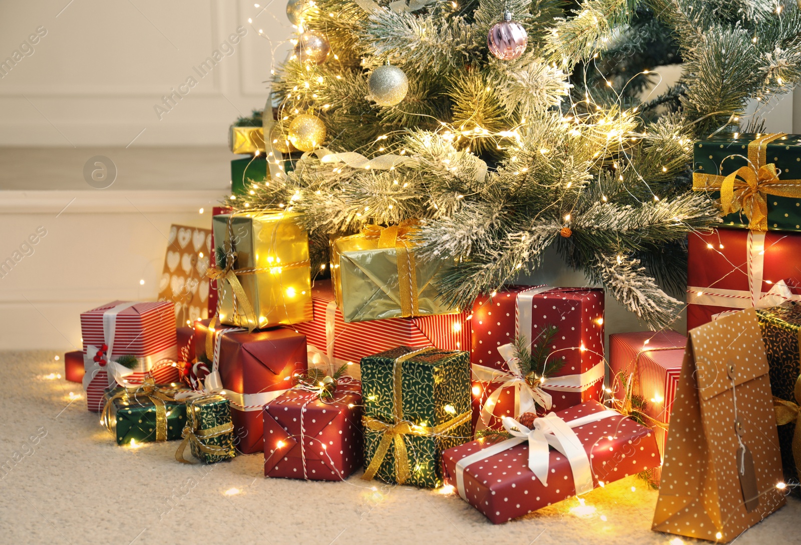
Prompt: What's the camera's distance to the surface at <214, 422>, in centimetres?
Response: About 146.7 cm.

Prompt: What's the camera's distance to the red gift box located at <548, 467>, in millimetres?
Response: Looks like 1285 mm.

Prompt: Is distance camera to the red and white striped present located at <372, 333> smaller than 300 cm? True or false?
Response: True

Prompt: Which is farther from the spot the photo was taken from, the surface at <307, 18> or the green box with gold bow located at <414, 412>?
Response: The surface at <307, 18> lies farther out.

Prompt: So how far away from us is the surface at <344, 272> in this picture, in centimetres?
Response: The surface at <344, 272> sits about 147.8 cm away.

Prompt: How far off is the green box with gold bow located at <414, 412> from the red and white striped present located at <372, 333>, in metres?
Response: Roughly 0.196 m.

